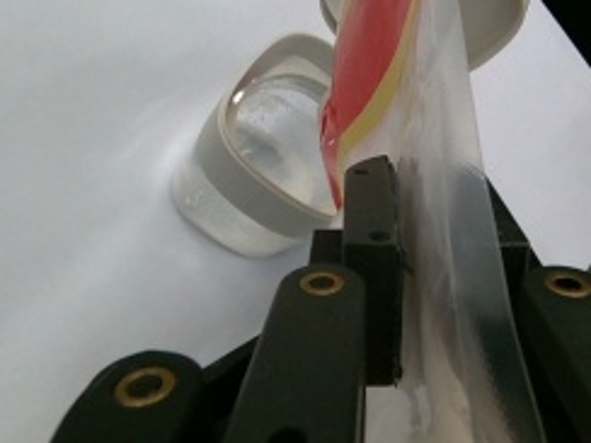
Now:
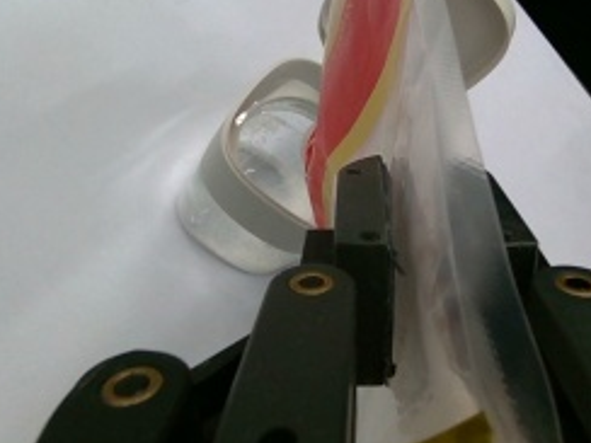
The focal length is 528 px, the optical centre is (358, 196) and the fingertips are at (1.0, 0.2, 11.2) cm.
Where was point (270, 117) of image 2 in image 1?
[268, 95]
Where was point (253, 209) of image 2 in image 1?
[250, 191]
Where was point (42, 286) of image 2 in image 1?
[33, 272]
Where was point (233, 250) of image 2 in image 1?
[230, 234]
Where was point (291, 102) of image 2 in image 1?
[291, 80]
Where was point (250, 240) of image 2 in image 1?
[248, 224]
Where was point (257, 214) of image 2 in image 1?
[255, 197]
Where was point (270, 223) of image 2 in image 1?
[268, 207]
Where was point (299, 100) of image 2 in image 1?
[299, 77]
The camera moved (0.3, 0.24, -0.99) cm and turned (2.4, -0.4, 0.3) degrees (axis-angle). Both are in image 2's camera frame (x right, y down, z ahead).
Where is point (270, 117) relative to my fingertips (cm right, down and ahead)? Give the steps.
In image 1: (268, 95)
Lens distortion: small
Corrected for the turn = (268, 95) rotated by (-2.4, 0.4, -0.3) degrees = (272, 118)
Shift in x = 272 - 270 = 2 px, too small to triangulate
Depth by eye ≈ 31.3 cm
Right of the camera = (x - centre x) × depth / focal length = (270 - 358) × 31.3 / 528 = -5.2 cm
Down from the camera = (y - centre y) × depth / focal length = (117 - 196) × 31.3 / 528 = -4.7 cm
Offset = (right, down, depth) - fingertips = (-5.2, -4.7, 31.3) - (1.0, 0.2, 11.2) = (-6.2, -4.9, 20.1) cm
Is that point where the fingertips would close? no
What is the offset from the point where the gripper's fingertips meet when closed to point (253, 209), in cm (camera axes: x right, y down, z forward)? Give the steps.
In image 1: (250, 191)
Lens distortion: small
Corrected for the turn = (250, 191) rotated by (-2.4, 0.4, -0.3) degrees = (254, 214)
Shift in y = 214 - 209 = 5 px, too small to triangulate
Depth by eye ≈ 22.0 cm
Right of the camera = (x - centre x) × depth / focal length = (253 - 358) × 22.0 / 528 = -4.4 cm
Down from the camera = (y - centre y) × depth / focal length = (209 - 196) × 22.0 / 528 = 0.5 cm
Offset = (right, down, depth) - fingertips = (-4.4, 0.5, 22.0) - (1.0, 0.2, 11.2) = (-5.4, 0.3, 10.8) cm
Is that point where the fingertips would close? no
